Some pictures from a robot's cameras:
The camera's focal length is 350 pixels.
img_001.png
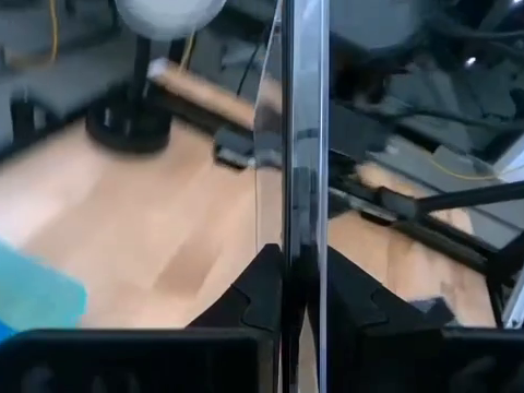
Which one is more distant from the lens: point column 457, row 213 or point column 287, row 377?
Point column 457, row 213

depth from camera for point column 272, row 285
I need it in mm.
About 77 millimeters

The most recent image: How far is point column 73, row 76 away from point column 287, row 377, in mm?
About 2641 millimeters

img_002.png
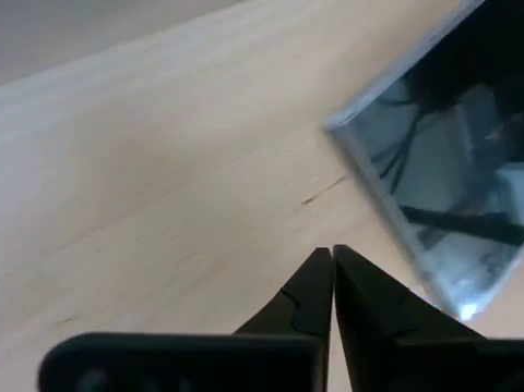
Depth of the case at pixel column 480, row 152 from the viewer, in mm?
About 176 millimeters

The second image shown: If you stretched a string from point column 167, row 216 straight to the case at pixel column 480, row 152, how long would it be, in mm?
About 158 millimeters

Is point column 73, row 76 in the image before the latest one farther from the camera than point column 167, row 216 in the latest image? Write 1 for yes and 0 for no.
1

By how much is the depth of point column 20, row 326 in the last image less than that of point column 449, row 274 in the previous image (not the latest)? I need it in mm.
474 millimeters

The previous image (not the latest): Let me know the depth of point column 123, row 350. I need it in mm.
About 35 millimeters

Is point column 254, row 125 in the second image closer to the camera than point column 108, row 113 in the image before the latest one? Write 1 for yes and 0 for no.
1

